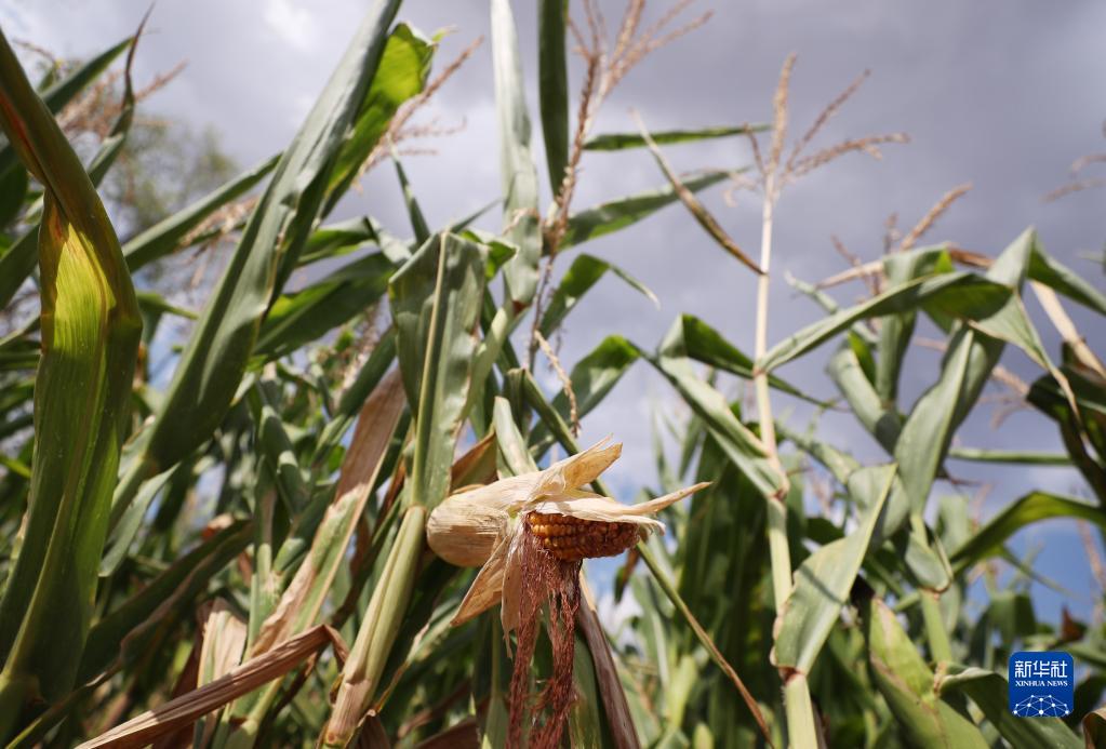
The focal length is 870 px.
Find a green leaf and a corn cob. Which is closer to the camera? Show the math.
Green leaf: pixel (959, 377), depth ≈ 104.6 cm
Corn cob: pixel (581, 535), depth ≈ 61.9 cm
Depths: 61.9 < 104.6
Closer to the camera: corn cob
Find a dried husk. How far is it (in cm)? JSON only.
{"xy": [467, 527], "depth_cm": 66.4}
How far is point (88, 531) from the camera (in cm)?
65.6
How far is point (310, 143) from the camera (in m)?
0.855
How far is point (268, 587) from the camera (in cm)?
79.9
